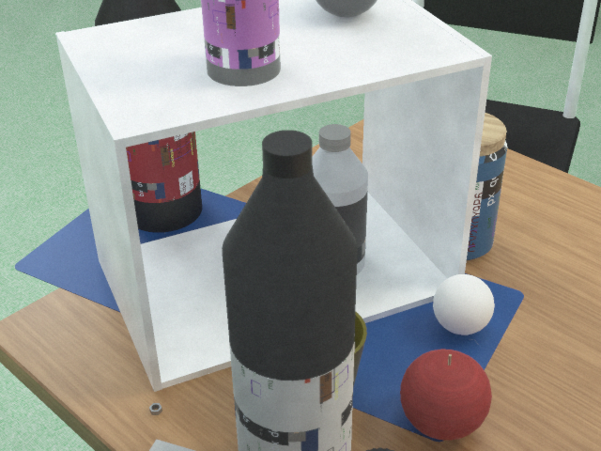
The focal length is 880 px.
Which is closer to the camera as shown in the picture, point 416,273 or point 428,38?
point 428,38

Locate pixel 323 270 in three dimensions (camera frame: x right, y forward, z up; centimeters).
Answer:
(1.4, 53.8, -2.7)

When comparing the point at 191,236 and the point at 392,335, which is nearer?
the point at 392,335

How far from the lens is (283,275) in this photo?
533mm

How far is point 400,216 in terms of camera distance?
95.6cm

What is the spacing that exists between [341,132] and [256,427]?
316 millimetres

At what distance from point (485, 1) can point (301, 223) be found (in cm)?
159.3

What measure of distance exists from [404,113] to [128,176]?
0.34 m

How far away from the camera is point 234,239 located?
0.55 m

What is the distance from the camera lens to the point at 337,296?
55.3 cm

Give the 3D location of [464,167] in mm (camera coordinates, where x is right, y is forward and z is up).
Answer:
(150, 806, 53)

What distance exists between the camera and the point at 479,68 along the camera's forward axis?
0.74 metres

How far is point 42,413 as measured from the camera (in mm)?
1946

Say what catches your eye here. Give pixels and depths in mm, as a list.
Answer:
- bottle (291,307): 542 mm
- ball (463,304): 801 mm

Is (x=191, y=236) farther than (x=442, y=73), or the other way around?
(x=191, y=236)

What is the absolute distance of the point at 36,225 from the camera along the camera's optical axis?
2.52 metres

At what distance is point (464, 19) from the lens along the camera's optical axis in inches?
79.69

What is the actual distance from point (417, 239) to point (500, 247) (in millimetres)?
93
